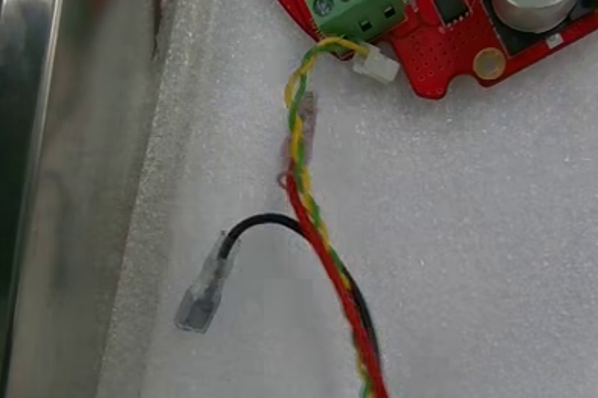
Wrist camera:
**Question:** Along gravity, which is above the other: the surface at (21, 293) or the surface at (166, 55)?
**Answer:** The surface at (21, 293).

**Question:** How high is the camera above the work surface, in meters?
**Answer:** 0.128 m.

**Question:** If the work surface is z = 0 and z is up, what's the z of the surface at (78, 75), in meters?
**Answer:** 0.020 m.

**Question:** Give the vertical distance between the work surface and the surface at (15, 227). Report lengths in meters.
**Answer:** 0.027 m.

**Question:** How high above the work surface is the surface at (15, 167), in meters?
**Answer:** 0.027 m.

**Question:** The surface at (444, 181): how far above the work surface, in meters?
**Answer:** 0.000 m.

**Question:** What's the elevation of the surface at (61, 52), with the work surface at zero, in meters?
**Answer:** 0.025 m.

